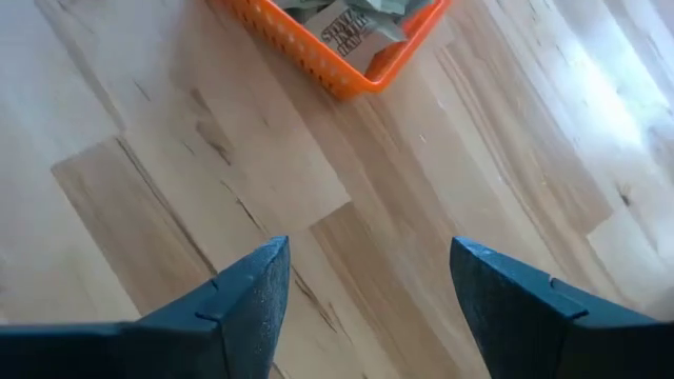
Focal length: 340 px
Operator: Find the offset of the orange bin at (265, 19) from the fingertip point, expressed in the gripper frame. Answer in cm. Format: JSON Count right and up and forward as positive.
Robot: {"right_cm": -5, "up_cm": 8, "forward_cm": 11}
